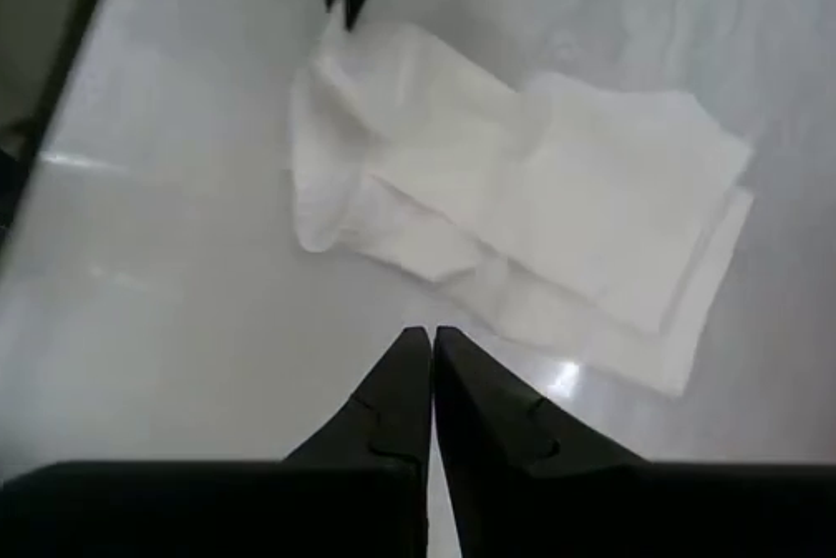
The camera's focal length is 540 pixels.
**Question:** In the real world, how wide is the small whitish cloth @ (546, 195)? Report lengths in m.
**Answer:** About 0.154 m.

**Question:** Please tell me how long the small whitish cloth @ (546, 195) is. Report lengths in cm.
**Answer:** Probably 28.1 cm.

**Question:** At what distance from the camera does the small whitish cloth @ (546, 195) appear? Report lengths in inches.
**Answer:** About 12.9 in from the camera.

